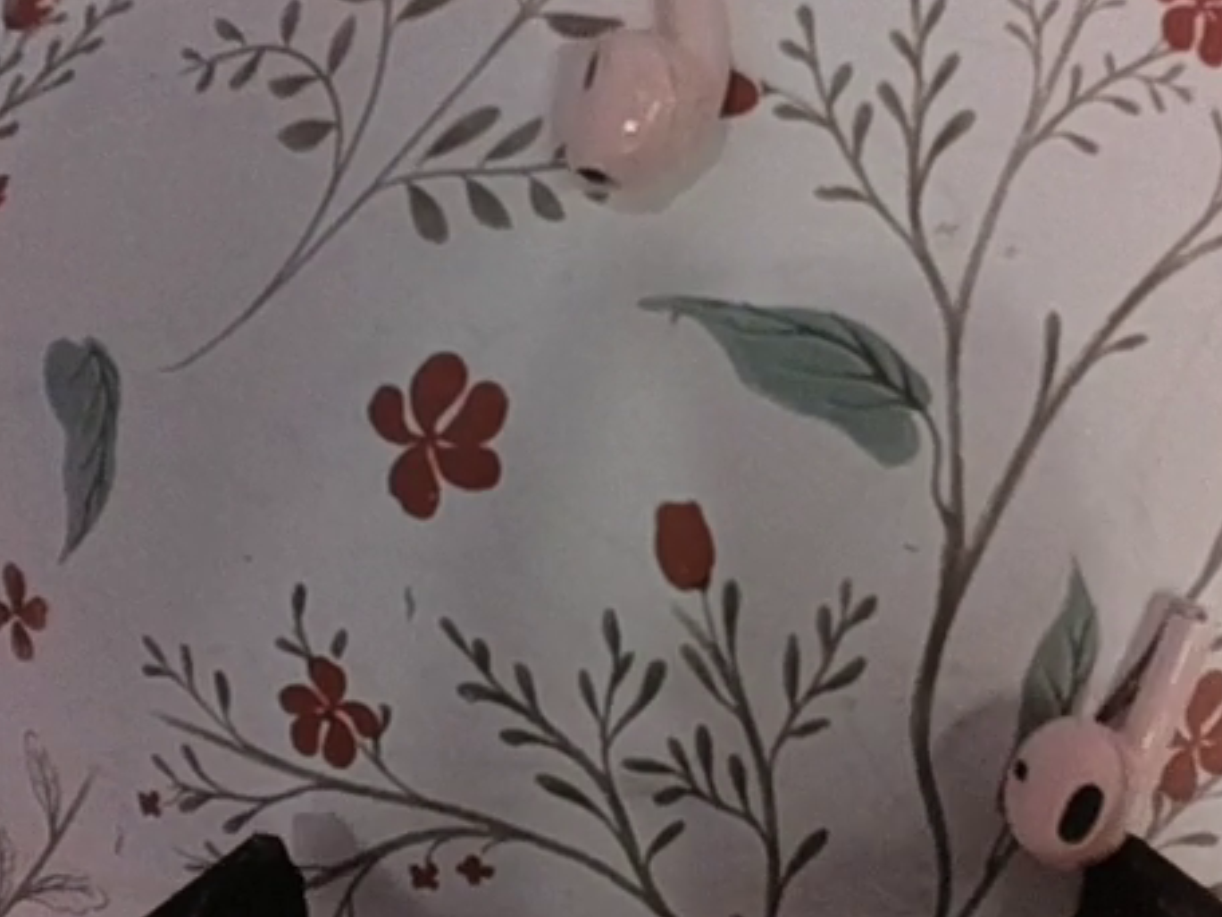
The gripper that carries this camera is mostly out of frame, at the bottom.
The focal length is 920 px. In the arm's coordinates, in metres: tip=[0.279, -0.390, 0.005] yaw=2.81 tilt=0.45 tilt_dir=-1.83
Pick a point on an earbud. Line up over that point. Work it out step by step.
Earbud: pixel (1081, 776)
Spot straight below the gripper: (692, 887)
Offset right in the picture ≈ 0.043 m
Offset up in the picture ≈ 0.013 m
Picture right, in the arm's axes = (cos(yaw), sin(yaw)) = (cos(2.81), sin(2.81)) = (-0.946, 0.326)
Picture up, in the arm's axes = (-sin(yaw), cos(yaw)) = (-0.326, -0.946)
Move = offset right × picture right + offset up × picture up = 0.043 × (-0.946, 0.326) + 0.013 × (-0.326, -0.946) = (-0.045, 0.002) m
Target = tip + move = (0.279, -0.390) + (-0.045, 0.002) = (0.234, -0.388) m
Length of the move = √((-0.045)² + 0.002²) = 0.045 m
Already lined up (within 0.02 m)? 0.045 ≥ 0.02, so no
